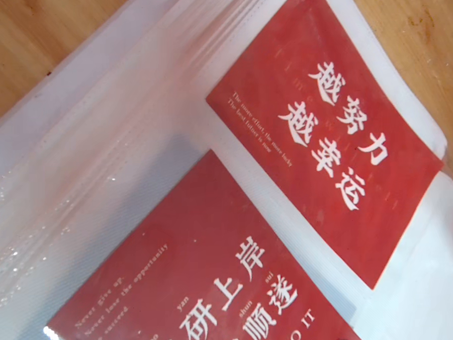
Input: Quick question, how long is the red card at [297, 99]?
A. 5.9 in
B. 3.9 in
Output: A. 5.9 in
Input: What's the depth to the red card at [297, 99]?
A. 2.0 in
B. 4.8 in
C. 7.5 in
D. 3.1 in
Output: C. 7.5 in
